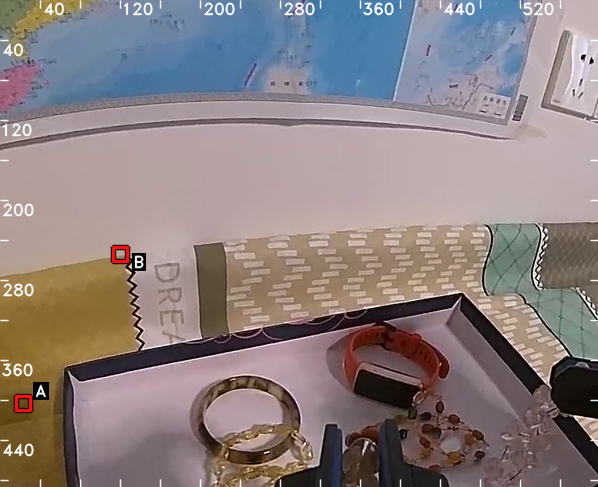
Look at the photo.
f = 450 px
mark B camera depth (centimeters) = 32.0
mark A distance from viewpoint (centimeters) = 24.4
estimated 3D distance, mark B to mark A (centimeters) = 13.0
